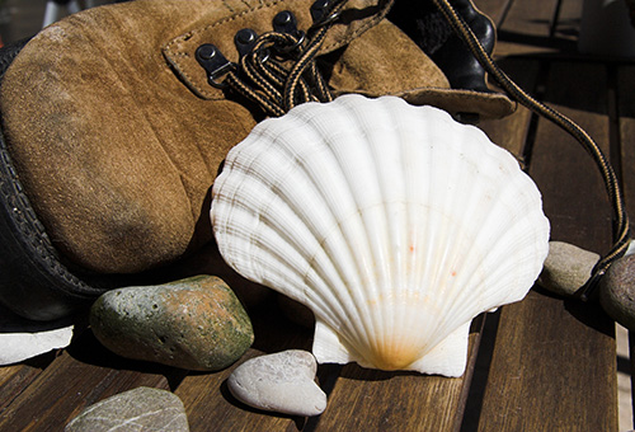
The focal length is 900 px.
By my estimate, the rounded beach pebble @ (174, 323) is 0.312 m from the camera.
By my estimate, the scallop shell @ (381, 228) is 0.316 m from the camera.
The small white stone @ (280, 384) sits 0.308 m from the camera.
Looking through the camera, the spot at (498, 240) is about 0.326 m away.
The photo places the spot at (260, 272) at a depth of 0.327 m.
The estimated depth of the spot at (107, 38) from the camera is 0.344 m.
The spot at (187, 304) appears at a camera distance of 0.315 m.
